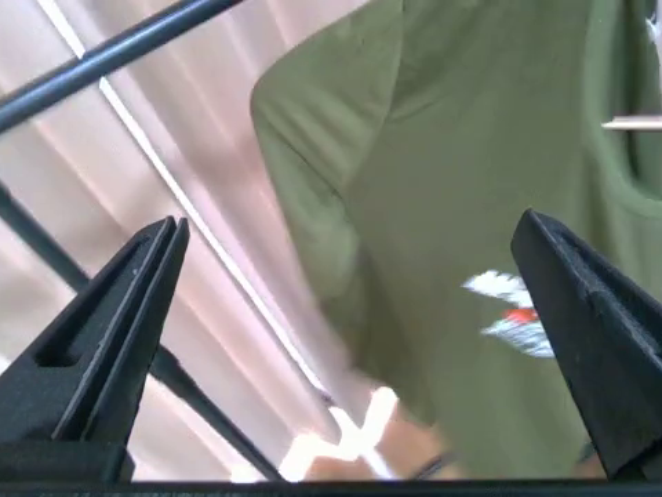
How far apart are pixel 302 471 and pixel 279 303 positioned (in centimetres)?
56.1

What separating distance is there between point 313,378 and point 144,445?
16.06 inches

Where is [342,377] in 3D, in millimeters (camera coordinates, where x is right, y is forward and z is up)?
(26, 1120, -322)

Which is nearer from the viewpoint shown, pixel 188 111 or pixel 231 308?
pixel 188 111

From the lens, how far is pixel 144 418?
3.098 ft

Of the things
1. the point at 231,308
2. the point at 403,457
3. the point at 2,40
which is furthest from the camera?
the point at 403,457

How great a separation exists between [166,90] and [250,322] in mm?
468

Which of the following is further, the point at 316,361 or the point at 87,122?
the point at 316,361

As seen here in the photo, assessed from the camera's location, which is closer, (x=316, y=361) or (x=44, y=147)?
(x=44, y=147)

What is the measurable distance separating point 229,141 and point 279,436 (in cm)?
79.3

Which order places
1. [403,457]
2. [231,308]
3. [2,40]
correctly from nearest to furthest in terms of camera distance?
[2,40] < [231,308] < [403,457]

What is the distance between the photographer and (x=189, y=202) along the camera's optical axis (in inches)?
27.95

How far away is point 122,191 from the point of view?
67.8 centimetres

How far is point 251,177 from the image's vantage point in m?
0.764

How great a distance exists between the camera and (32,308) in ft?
2.373

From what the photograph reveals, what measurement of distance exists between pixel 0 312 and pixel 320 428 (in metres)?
0.795

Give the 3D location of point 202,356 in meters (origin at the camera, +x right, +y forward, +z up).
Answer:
(-0.267, 0.907, -0.222)

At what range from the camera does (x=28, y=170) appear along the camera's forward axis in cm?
61.3

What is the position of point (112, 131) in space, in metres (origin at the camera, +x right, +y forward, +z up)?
(-0.306, 0.610, 0.163)

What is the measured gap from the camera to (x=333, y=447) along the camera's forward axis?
3.990 feet

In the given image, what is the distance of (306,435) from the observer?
121.5cm

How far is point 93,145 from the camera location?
0.627 metres

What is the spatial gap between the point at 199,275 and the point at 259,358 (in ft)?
0.884
